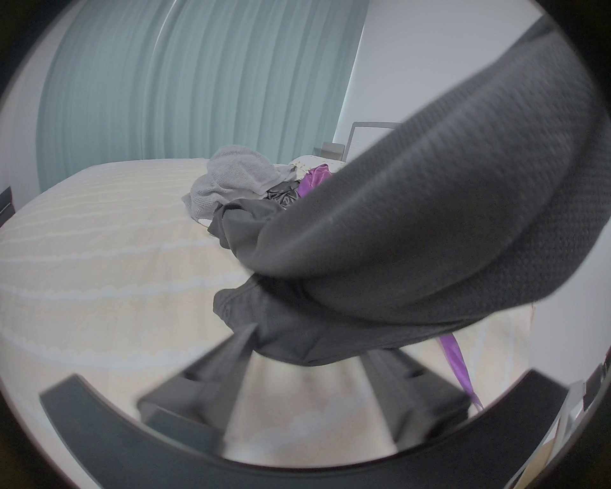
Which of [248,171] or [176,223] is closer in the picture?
[176,223]

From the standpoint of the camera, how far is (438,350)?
136mm

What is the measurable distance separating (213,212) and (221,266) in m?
0.120

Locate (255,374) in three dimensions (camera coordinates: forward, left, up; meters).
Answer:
(0.101, 0.037, -0.098)

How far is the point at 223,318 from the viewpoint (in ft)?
0.428

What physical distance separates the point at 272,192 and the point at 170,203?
24.0 cm

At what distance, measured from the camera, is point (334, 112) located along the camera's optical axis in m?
1.307

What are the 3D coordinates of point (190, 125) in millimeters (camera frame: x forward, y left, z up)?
(963, 905, 934)

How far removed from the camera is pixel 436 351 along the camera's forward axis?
0.440 feet

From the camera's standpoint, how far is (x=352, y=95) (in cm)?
112.1

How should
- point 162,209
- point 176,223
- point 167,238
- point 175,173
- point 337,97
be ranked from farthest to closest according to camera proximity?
1. point 337,97
2. point 175,173
3. point 162,209
4. point 176,223
5. point 167,238

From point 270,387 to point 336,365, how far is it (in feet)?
0.187

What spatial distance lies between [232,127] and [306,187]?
1.235m

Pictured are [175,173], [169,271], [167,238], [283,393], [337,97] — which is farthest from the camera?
[337,97]

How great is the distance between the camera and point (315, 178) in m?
0.387

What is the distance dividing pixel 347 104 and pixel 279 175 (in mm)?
1427

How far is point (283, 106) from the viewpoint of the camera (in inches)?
45.01

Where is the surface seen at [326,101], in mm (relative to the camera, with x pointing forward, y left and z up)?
(1227, -199, 1323)

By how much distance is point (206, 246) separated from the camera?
0.686 feet

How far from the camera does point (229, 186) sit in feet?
0.946

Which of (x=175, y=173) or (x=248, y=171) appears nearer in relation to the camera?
(x=248, y=171)

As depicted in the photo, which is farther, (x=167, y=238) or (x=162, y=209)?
(x=162, y=209)

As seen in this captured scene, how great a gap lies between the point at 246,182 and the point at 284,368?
0.328 m
